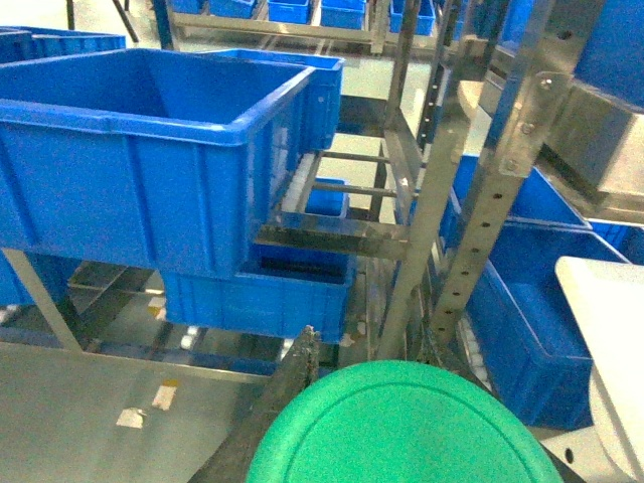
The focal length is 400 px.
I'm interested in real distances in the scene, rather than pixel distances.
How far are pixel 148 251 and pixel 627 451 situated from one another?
518mm

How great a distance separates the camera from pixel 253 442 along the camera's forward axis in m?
0.07

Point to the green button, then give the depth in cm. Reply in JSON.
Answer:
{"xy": [403, 428], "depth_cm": 6.6}

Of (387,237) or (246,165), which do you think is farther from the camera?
(387,237)

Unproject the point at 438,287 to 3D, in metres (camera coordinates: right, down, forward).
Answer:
(0.185, 0.060, 0.695)

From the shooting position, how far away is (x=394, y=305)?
0.68 meters

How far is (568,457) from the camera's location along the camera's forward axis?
0.52 m

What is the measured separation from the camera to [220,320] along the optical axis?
0.92 metres

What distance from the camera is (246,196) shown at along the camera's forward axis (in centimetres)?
40.5

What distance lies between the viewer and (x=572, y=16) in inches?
15.99

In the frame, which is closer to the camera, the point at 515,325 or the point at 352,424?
the point at 352,424

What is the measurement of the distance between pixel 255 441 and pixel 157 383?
1177mm

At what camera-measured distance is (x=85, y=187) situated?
0.39m

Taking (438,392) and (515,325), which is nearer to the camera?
(438,392)

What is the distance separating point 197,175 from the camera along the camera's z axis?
14.40 inches

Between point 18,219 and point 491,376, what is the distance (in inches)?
30.83

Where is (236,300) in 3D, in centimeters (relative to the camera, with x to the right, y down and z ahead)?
(-20.2, 10.4, 88.3)

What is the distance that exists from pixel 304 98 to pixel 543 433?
2.406 feet
